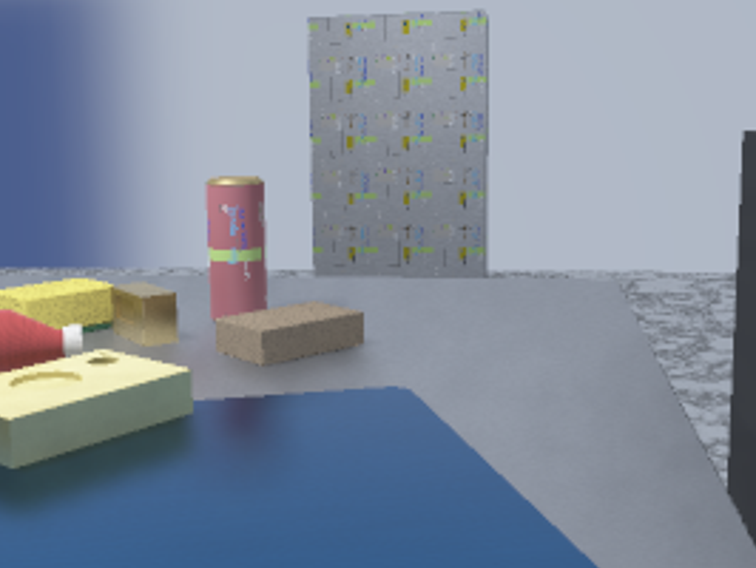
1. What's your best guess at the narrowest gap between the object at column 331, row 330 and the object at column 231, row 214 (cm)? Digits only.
6.0
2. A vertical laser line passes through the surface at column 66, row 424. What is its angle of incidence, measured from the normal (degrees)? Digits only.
90
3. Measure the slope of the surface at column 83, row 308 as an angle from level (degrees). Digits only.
90
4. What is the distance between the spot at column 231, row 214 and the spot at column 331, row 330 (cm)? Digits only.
15.7
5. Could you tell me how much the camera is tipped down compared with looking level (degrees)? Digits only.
10
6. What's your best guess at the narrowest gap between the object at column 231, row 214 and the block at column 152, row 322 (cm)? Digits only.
5.7
